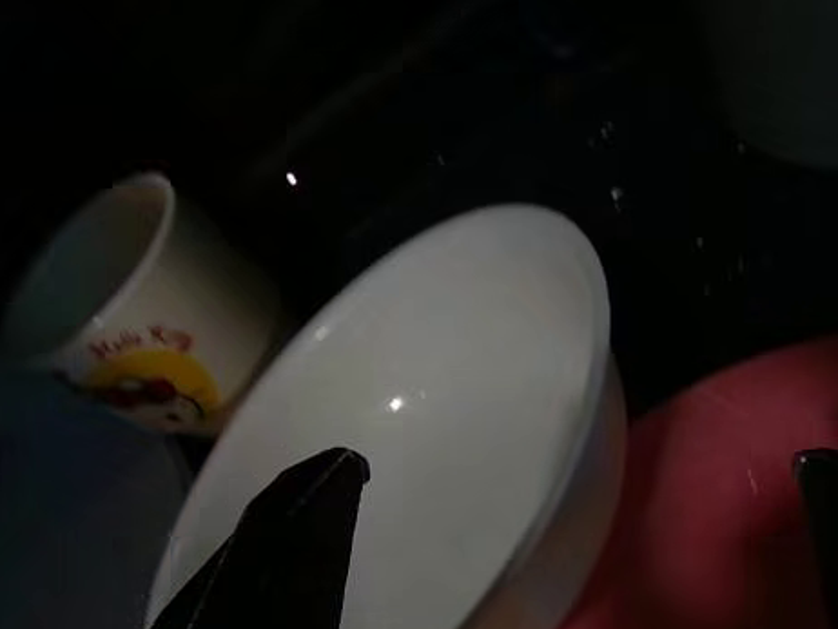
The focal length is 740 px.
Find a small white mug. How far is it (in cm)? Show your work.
Pixel: (129, 309)
Endpoints: (90, 396), (212, 222)
Size in the image = √((212 - 90)² + (396 - 222)²) = 213 px
True size ≈ 7.1 cm
Depth = focal length · true size / size in the image = 740 · 7.1 / 213 = 24.7 cm
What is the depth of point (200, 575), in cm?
7.9
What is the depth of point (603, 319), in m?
0.146
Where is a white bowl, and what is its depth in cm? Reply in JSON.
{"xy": [428, 446], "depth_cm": 22.6}
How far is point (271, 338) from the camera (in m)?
0.270
